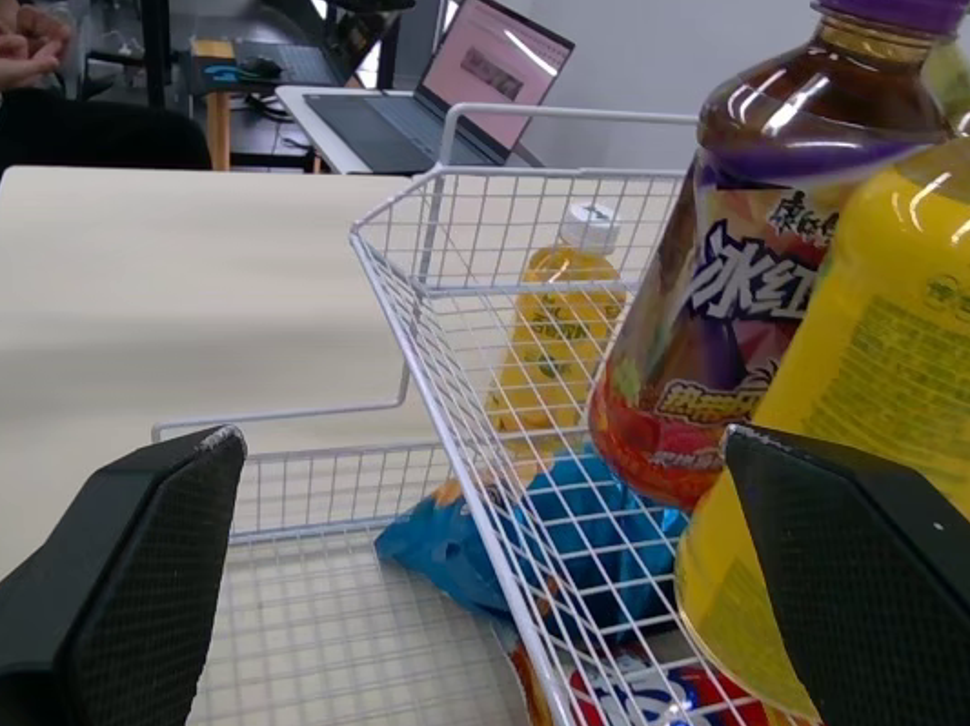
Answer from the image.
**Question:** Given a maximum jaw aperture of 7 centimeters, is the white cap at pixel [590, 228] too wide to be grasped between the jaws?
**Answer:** no

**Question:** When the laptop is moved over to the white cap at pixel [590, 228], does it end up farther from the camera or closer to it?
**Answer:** closer

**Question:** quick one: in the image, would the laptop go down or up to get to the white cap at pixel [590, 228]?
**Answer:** down

